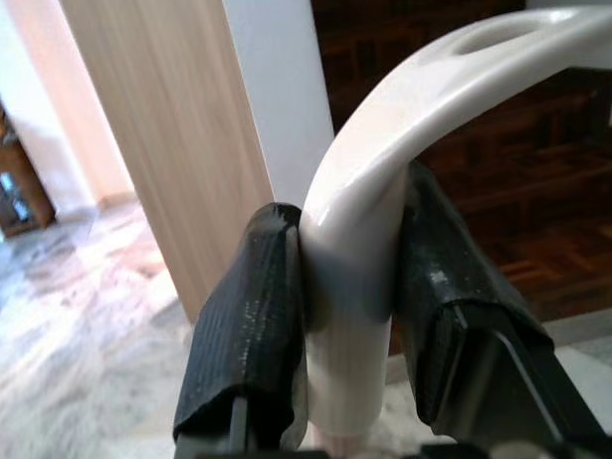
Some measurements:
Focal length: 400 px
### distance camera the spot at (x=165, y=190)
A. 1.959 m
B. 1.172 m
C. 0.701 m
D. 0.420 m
B

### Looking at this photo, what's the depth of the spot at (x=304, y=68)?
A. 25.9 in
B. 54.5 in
A

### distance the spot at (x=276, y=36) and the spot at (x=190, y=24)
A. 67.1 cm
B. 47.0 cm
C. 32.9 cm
B

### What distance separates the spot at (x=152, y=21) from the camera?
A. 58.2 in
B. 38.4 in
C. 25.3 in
B

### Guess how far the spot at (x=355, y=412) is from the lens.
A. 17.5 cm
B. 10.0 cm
B

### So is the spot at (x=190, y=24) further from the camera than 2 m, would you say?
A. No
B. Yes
A

